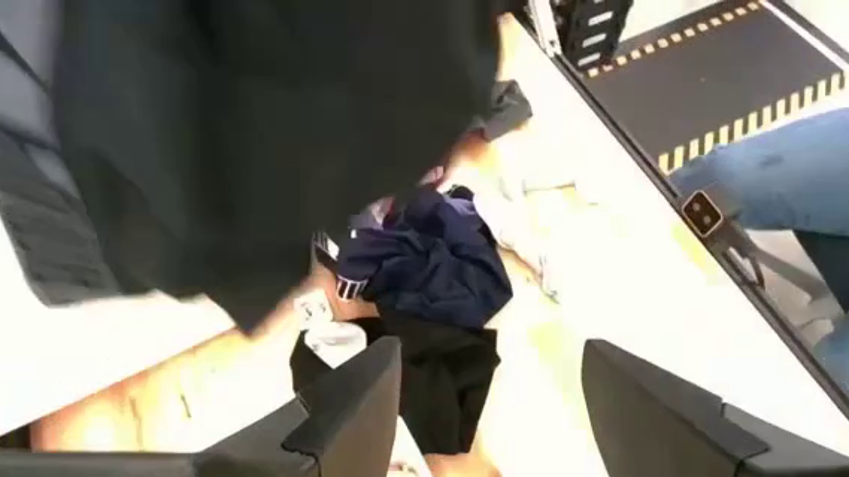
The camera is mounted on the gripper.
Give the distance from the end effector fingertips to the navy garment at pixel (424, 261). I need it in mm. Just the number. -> 376
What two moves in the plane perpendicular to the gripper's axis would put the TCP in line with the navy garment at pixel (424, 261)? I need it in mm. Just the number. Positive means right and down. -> [-35, 99]
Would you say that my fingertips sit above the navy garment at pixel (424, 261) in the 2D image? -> no
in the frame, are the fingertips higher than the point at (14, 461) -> yes
